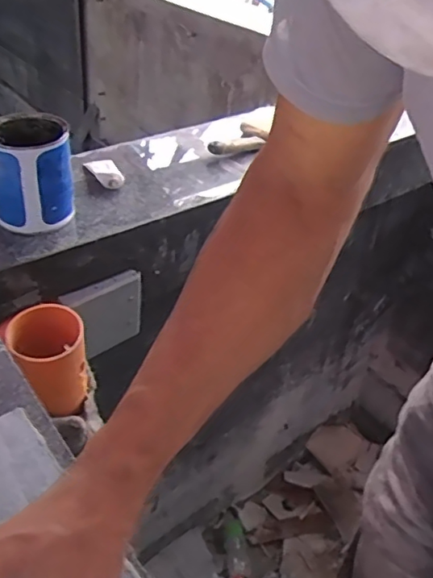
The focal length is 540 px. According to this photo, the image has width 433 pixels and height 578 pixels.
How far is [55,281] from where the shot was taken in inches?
26.68

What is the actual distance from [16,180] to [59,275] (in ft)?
0.431

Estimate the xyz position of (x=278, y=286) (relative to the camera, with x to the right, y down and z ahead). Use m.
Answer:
(0.040, -0.002, 0.363)

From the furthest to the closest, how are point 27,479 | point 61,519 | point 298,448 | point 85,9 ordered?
point 85,9, point 298,448, point 27,479, point 61,519

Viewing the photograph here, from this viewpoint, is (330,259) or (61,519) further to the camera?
(330,259)

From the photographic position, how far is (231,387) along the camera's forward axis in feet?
1.183

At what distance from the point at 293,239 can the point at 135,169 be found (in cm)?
51.6

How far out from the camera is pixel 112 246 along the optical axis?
2.307 ft

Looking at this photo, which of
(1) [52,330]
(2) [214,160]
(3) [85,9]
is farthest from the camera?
(3) [85,9]

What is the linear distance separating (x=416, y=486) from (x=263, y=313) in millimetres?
252

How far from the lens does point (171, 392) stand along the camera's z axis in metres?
0.339

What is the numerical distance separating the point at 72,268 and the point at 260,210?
0.386 metres

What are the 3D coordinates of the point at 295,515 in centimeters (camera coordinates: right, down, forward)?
(22.9, 66.4, 171.1)

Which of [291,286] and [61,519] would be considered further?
[291,286]

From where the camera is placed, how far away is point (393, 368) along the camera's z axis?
173.5cm

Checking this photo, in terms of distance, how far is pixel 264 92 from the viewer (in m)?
1.685

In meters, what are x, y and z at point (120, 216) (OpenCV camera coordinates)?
(-0.130, -0.099, 0.723)

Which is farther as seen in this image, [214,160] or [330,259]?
[214,160]

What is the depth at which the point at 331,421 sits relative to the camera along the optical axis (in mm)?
1868

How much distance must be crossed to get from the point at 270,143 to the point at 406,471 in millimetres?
338

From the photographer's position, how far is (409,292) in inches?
66.38

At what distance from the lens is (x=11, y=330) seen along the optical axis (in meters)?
0.591

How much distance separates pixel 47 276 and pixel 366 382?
4.462 ft
